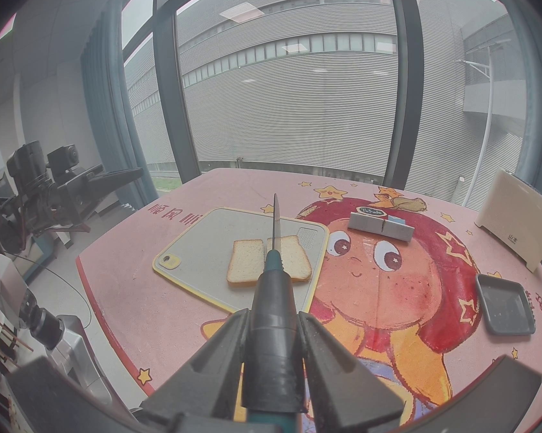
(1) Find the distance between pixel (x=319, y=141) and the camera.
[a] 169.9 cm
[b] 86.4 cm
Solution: b
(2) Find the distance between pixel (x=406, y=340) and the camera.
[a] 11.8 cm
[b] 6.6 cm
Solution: a
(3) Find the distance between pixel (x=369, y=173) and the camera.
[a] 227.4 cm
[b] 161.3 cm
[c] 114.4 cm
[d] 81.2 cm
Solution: d
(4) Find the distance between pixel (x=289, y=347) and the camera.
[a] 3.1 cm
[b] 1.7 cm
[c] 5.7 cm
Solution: c
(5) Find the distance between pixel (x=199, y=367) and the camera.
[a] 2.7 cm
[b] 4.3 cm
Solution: b
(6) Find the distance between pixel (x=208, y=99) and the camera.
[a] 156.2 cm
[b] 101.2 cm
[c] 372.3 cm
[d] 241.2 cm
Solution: b
